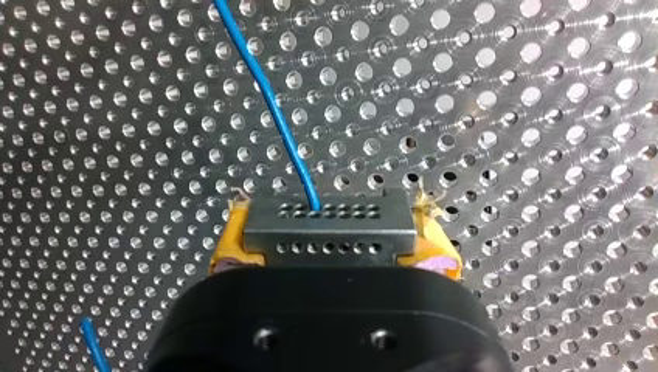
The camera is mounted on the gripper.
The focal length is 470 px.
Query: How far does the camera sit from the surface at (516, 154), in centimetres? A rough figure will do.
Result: Approx. 23 cm
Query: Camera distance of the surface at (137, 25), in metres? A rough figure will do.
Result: Approx. 0.27 m
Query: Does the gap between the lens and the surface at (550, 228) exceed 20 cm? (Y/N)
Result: Y
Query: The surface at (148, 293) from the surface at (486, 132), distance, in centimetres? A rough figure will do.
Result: Approx. 26 cm
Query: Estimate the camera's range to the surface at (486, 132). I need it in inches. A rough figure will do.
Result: Approx. 9 in
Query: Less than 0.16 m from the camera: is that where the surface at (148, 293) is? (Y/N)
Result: N
